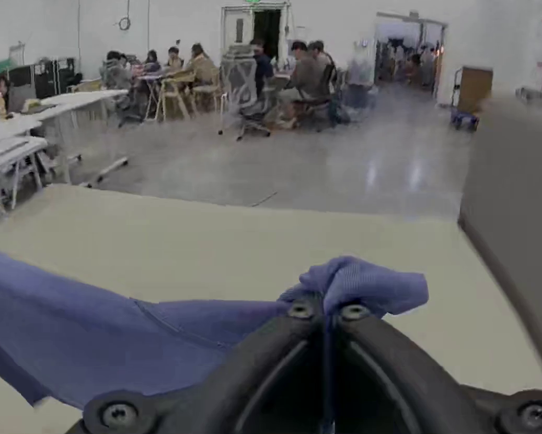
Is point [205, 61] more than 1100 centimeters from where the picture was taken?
no
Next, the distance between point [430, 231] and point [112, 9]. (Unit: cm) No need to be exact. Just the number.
854
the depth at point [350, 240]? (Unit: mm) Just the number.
971
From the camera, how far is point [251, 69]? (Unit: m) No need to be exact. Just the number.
3.18
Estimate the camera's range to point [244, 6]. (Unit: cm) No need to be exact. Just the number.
545
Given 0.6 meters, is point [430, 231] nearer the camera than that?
no
